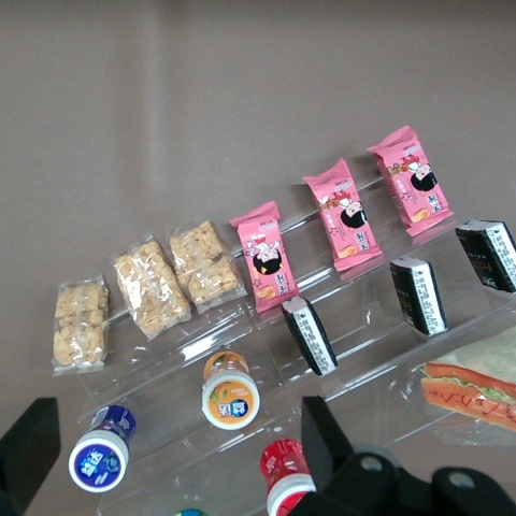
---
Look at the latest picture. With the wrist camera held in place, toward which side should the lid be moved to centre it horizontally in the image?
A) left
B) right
B
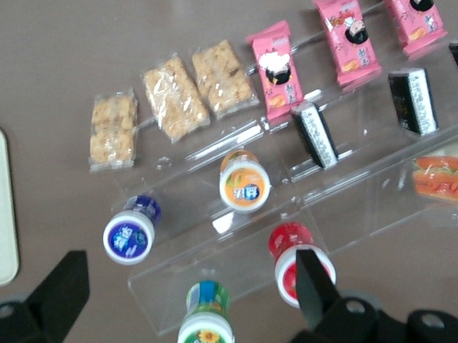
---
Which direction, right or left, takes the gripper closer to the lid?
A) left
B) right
A
